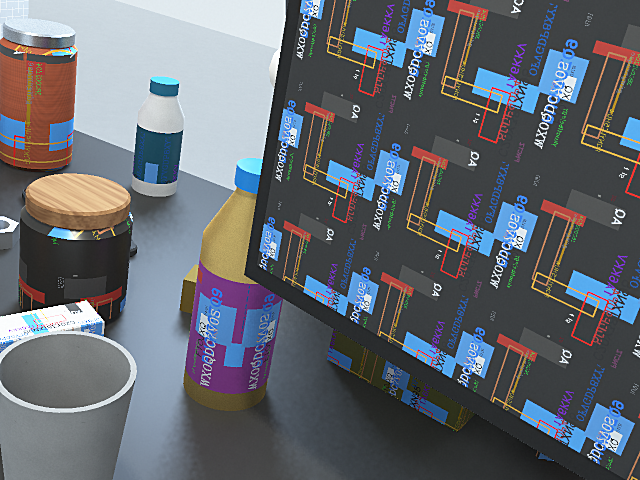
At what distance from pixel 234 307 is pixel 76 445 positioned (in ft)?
0.526

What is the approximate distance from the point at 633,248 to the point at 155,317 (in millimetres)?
420

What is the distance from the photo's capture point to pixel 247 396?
54.7 centimetres

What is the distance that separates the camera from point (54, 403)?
0.426 m

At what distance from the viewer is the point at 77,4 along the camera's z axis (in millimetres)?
5636

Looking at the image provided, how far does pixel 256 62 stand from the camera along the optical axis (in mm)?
5031

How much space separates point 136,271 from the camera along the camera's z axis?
27.51 inches

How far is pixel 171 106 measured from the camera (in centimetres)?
82.3

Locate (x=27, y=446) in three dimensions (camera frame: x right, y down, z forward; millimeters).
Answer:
(-139, 98, 370)

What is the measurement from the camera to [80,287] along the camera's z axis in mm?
581

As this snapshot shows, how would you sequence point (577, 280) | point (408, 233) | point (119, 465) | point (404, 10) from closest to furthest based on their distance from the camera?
point (577, 280)
point (404, 10)
point (408, 233)
point (119, 465)

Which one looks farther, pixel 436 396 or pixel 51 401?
pixel 436 396

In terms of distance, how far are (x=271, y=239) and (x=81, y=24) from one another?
5.088 metres

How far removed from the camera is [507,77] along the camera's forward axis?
33.2 cm

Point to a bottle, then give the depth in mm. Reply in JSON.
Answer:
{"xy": [158, 140], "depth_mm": 827}

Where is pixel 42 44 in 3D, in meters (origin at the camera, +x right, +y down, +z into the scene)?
(-0.283, -0.199, 0.794)

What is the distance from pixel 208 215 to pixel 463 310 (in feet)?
1.654

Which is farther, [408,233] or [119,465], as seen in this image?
[119,465]
